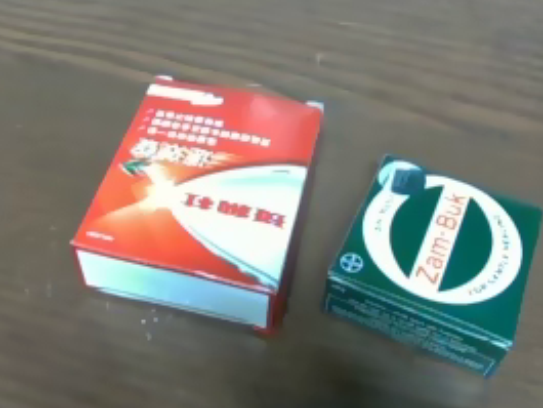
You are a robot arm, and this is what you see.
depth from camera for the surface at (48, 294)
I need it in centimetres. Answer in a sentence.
By my estimate, the surface at (48, 294) is 23.9 cm from the camera.
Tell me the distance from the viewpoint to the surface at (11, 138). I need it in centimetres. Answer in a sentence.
Seen from the camera, the surface at (11, 138) lies at a depth of 28.7 cm.
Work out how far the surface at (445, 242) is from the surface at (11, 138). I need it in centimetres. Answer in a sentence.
The surface at (445, 242) and the surface at (11, 138) are 18.6 cm apart.
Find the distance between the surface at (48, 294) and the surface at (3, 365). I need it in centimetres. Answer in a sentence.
The direct distance between the surface at (48, 294) and the surface at (3, 365) works out to 3.0 cm.
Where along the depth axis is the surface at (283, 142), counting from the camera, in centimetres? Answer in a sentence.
In this image, the depth of the surface at (283, 142) is roughly 25.2 cm.
